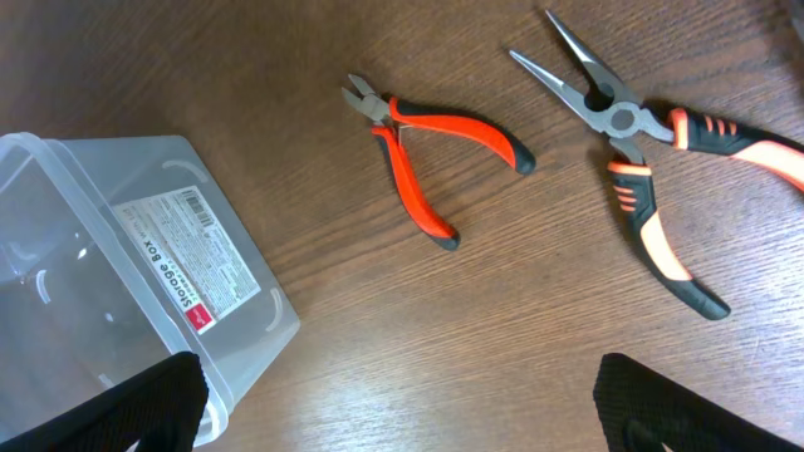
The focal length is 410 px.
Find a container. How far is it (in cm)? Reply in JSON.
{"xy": [138, 281], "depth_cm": 20.7}
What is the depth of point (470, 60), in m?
0.211
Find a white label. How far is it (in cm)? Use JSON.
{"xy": [168, 220], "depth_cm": 23.9}
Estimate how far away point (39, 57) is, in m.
0.313
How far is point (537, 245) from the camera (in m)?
0.230
